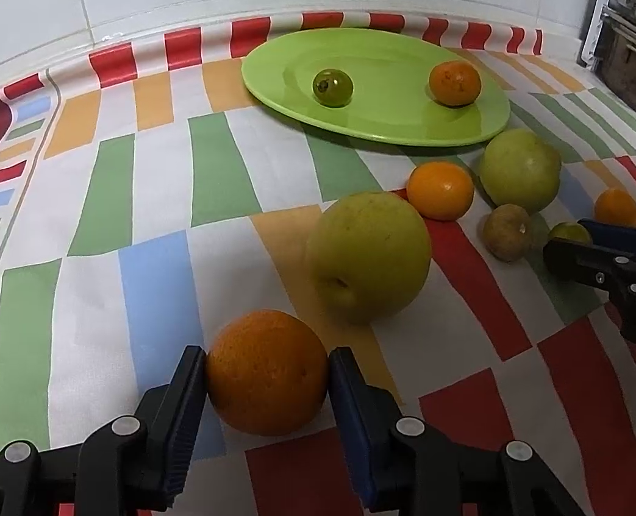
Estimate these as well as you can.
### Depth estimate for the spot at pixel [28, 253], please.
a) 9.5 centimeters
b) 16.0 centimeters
b

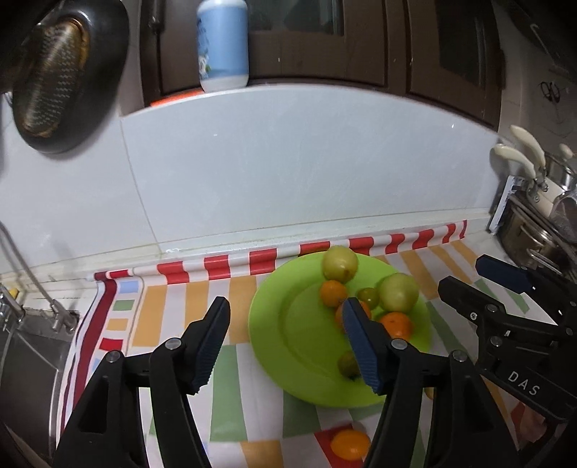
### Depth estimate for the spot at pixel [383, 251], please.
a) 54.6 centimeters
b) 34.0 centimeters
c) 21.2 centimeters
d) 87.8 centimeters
b

